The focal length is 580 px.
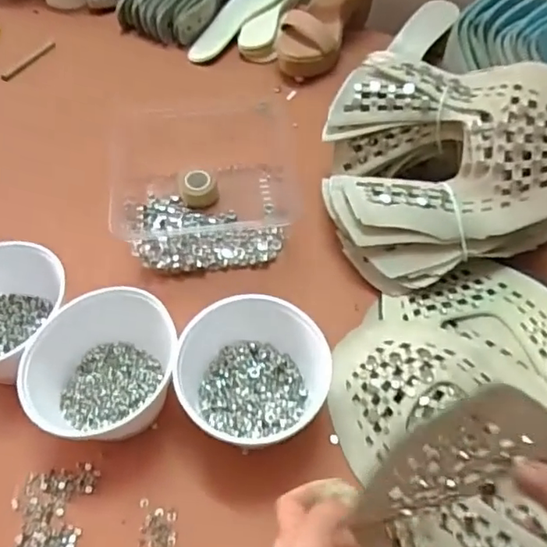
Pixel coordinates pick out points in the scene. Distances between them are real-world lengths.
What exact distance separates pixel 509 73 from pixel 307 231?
0.853 feet

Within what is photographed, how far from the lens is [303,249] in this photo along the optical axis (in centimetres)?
64.9

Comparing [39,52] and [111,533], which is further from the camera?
[39,52]

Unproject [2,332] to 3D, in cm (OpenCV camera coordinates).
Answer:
(-26.7, 5.8, 57.0)

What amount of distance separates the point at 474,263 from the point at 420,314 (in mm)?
98

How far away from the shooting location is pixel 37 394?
0.48m

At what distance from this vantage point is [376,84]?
2.059 feet

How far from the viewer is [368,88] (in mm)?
629

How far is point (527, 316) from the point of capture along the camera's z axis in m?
0.56

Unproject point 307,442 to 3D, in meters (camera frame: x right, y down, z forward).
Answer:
(0.031, 0.152, 0.523)

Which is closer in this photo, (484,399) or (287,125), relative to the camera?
(484,399)

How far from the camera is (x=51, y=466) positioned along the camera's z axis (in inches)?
20.07

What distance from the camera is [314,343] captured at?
50.0 centimetres

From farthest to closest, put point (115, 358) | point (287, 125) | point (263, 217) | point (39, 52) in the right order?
point (39, 52)
point (287, 125)
point (263, 217)
point (115, 358)

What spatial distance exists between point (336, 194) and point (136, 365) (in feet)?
0.88

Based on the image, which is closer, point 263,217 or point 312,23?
point 263,217

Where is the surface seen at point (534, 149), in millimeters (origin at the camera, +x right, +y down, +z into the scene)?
(249, -118, 551)

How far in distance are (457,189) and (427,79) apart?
12.5 cm

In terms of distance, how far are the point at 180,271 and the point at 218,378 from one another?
0.14m

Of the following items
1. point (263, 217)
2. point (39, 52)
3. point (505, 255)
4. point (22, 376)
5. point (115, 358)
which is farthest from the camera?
point (39, 52)

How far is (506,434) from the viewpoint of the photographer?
0.35m

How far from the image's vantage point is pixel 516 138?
55.5 centimetres

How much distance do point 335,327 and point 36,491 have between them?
31.2 centimetres
